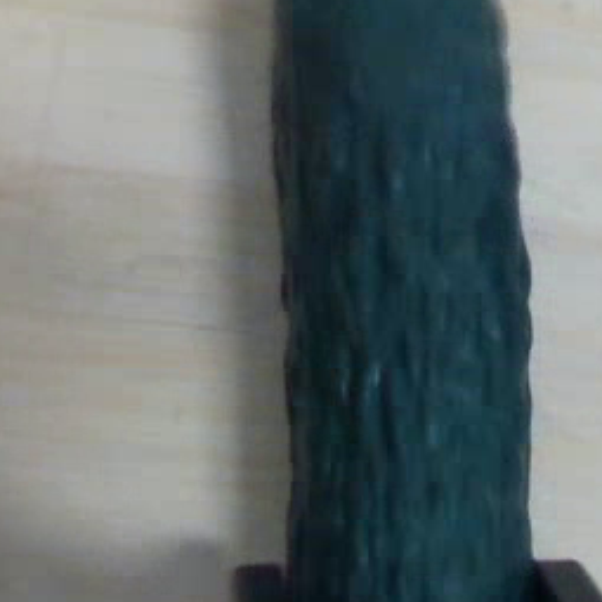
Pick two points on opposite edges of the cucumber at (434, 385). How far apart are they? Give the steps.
Real span ~ 3.1 cm
Edge pixels: (286, 390), (526, 383)
Apparent span = sqrt((526 - 286)**2 + (390 - 383)**2) = 240 px
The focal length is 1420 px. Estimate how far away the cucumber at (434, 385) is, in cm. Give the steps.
Distance from the camera = focal length * real span / apparent span = 1420 * 3.1 / 240 = 18.3 cm
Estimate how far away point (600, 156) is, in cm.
23.5
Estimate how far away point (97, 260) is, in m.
0.225
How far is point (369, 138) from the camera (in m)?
0.188
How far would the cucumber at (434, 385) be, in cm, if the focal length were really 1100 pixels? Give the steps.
Distance from the camera = focal length * real span / apparent span = 1100 * 3.1 / 240 = 14.2 cm
